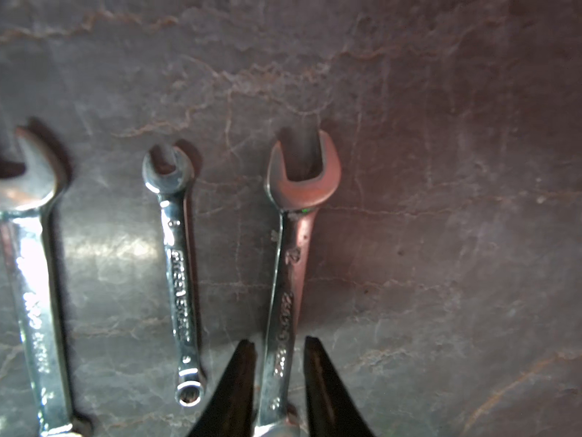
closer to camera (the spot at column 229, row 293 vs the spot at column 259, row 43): the spot at column 259, row 43
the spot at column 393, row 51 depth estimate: 85mm
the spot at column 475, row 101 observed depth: 99mm
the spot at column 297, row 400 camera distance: 124mm
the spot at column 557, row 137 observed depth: 116mm
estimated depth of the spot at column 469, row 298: 133mm
